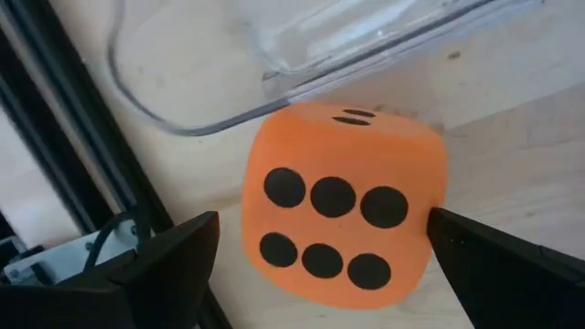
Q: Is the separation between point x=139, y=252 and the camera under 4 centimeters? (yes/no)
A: no
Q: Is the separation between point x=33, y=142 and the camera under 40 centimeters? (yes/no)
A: yes
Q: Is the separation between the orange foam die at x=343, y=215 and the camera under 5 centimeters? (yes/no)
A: no
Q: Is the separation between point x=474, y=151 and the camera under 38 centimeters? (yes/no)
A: yes
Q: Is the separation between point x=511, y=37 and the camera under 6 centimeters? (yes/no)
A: no
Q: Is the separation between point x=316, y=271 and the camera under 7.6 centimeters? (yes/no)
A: no
